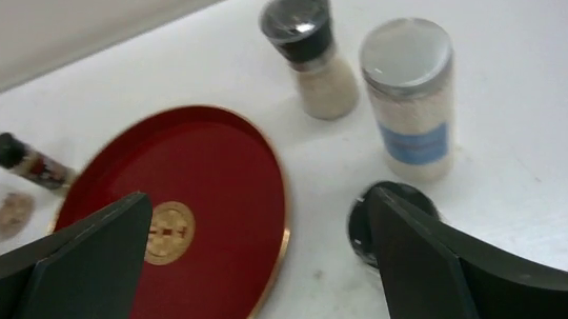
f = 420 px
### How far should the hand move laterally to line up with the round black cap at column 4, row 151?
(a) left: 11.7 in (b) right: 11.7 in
(a) left: 11.7 in

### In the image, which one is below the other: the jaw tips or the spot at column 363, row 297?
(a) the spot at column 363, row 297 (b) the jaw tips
(a) the spot at column 363, row 297

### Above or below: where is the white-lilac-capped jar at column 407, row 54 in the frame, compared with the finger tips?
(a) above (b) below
(a) above

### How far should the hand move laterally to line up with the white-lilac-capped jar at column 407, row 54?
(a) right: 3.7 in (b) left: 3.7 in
(a) right: 3.7 in

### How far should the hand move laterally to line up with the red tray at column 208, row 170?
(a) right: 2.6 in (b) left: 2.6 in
(b) left: 2.6 in

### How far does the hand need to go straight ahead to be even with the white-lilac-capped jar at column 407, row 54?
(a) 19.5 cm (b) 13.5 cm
(b) 13.5 cm

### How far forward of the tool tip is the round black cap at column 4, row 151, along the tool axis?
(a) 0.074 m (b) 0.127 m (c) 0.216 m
(c) 0.216 m

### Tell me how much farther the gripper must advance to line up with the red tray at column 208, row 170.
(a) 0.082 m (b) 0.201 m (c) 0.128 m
(b) 0.201 m

